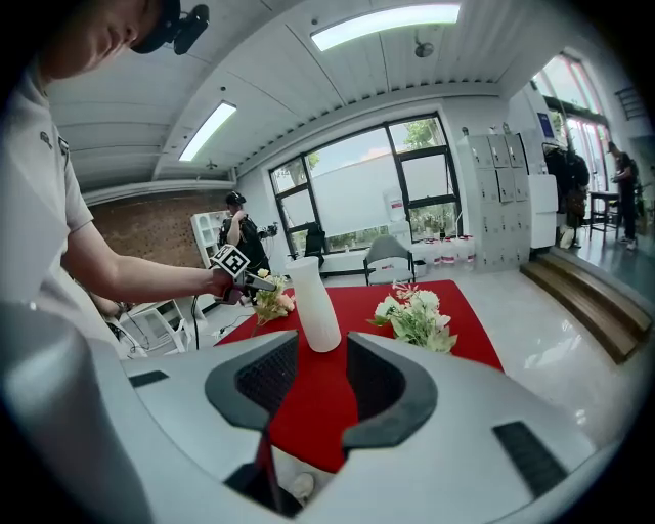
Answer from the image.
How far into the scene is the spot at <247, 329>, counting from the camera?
0.53 meters.
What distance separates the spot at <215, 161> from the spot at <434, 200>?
4.21 meters.
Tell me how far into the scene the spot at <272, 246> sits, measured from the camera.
3.50 meters.
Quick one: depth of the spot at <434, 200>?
2.24 meters.
